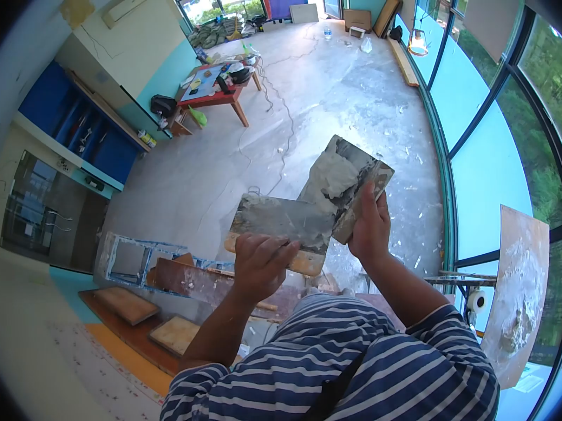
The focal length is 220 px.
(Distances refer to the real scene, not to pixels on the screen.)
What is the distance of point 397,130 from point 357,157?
2704 mm

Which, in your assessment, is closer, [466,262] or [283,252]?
[283,252]

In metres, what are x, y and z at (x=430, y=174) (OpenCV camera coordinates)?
(1.802, -0.438, 2.122)

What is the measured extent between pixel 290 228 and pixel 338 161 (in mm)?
137

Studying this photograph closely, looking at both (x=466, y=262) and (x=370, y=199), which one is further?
(x=466, y=262)

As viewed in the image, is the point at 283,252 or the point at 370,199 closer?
the point at 370,199

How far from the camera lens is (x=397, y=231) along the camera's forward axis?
206.4 centimetres

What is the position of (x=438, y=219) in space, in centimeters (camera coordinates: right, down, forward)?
(177.8, 9.4, 195.4)

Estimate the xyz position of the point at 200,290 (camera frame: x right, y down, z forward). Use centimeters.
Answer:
(-60.3, 59.7, 145.1)

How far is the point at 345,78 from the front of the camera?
281.1cm

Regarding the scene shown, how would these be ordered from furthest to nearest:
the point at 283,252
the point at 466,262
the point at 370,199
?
the point at 466,262
the point at 283,252
the point at 370,199

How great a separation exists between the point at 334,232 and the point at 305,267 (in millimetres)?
79

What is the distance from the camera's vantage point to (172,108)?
2.564 meters

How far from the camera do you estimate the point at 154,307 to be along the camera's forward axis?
7.772ft

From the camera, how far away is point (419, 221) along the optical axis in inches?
79.00

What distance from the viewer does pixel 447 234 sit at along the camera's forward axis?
1805mm

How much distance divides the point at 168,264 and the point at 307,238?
1.563 meters

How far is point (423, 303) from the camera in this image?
0.301m

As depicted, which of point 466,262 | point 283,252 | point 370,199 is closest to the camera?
point 370,199

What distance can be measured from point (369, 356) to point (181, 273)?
1597mm

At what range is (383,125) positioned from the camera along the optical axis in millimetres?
2486

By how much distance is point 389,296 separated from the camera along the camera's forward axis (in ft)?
1.088

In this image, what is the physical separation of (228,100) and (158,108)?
1.103m
